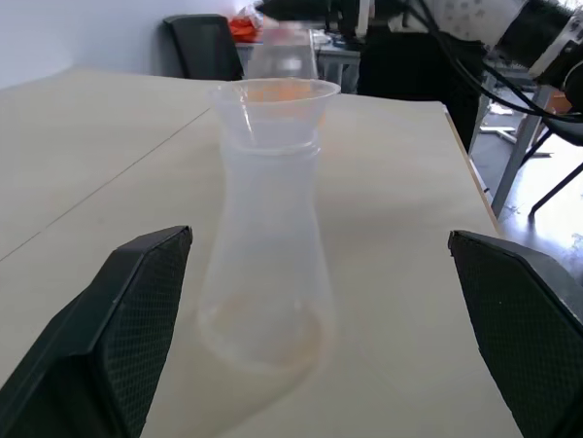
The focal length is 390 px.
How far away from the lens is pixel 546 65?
0.305 meters

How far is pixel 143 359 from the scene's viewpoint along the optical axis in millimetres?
70

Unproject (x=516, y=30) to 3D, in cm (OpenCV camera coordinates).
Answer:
(18.2, -15.2, 30.4)

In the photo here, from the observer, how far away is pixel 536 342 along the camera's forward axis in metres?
0.066

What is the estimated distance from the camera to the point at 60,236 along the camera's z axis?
12.00 inches

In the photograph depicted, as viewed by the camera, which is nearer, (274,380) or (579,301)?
(579,301)

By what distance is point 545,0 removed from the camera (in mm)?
294

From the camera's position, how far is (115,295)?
6.3 cm

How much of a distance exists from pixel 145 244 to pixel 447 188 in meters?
0.380

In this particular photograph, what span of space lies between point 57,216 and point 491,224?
38.0cm

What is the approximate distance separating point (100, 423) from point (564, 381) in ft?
0.244

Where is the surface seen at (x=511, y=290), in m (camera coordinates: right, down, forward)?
(0.043, 0.014, 0.074)

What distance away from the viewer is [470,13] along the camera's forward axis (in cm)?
30.6

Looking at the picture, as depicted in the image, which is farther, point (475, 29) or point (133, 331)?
point (475, 29)

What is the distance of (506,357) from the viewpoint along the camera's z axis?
0.243ft

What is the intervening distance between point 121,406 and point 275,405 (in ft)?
0.460

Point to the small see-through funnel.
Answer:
(274, 101)

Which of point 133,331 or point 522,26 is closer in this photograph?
point 133,331
